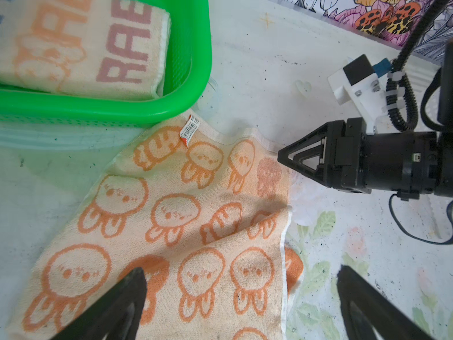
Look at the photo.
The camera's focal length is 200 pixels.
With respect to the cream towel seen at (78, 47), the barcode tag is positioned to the right in the frame.
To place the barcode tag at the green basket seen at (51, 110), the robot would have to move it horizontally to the left in the image.
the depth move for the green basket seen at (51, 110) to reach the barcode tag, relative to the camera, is farther
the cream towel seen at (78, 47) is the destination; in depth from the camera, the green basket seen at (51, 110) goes farther
